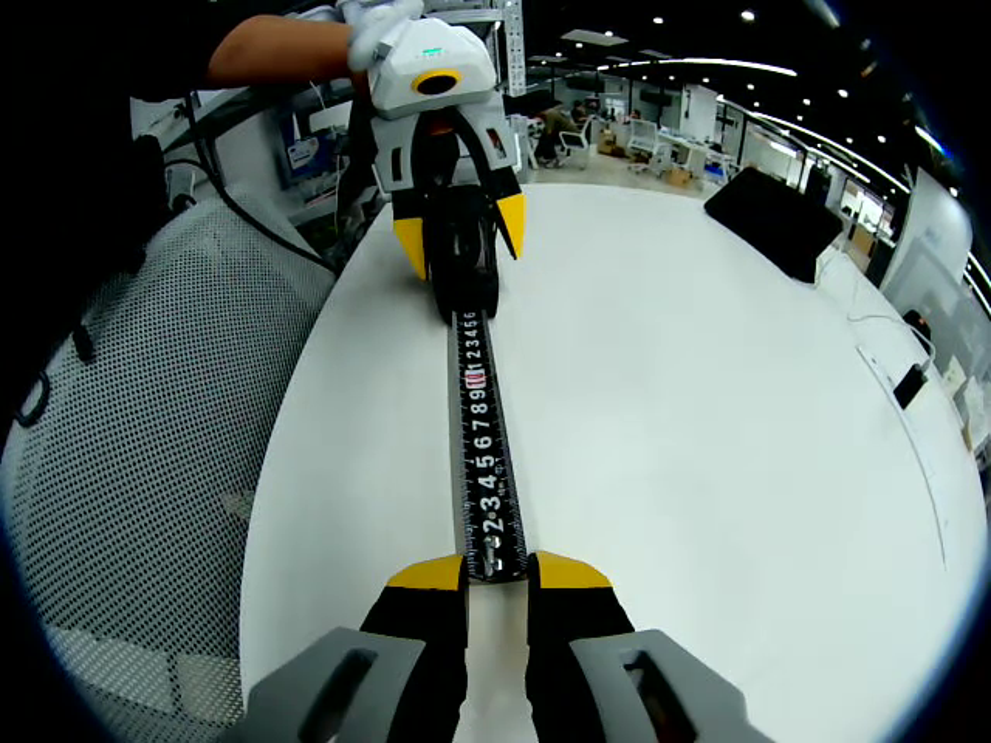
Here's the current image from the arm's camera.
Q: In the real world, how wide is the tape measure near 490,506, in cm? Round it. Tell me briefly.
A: Around 2 centimetres, I'd say.
